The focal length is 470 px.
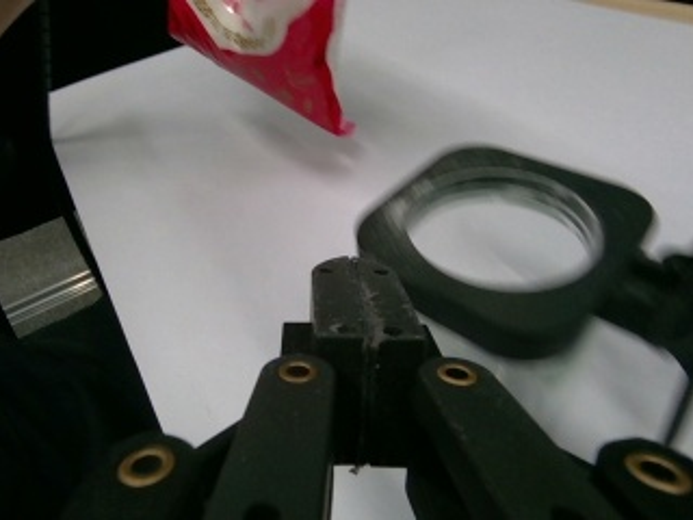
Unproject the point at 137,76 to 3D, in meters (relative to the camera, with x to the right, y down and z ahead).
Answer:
(-0.226, -0.198, 0.486)

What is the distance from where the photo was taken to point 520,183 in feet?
0.547

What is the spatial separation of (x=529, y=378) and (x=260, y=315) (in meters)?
0.127

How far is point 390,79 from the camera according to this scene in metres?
0.405

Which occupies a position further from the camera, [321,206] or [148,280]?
[321,206]

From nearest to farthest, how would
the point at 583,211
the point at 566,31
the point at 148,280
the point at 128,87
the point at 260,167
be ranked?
the point at 583,211, the point at 148,280, the point at 260,167, the point at 566,31, the point at 128,87

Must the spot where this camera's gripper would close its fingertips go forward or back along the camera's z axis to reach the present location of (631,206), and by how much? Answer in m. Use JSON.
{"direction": "forward", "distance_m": 0.037}

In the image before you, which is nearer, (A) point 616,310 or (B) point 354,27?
(A) point 616,310

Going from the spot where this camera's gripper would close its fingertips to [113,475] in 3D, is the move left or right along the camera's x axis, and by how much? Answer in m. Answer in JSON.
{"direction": "left", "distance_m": 0.026}

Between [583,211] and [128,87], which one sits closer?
[583,211]

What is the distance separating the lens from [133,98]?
0.449m

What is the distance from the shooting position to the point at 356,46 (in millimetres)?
463

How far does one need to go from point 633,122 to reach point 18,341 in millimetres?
478

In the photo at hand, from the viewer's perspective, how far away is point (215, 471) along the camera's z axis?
61mm

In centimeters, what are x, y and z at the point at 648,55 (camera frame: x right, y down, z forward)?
(22.9, -15.7, 38.2)

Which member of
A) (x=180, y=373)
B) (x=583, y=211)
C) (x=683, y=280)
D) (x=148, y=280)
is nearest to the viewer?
(x=683, y=280)

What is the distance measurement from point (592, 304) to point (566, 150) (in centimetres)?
21.4

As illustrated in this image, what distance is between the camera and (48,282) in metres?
1.240

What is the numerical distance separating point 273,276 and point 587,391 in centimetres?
15.6

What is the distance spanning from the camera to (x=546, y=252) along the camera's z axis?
0.250 m

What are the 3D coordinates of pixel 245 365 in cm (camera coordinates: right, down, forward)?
(-4.8, 5.0, 22.0)

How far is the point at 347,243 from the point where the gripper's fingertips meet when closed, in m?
0.159

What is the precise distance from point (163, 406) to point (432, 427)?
176mm

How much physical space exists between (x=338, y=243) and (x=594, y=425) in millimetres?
148

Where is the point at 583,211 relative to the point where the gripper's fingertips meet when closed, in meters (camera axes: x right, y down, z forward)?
(0.074, -0.024, 0.039)

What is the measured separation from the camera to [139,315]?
0.814ft

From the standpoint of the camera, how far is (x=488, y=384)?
0.071 metres
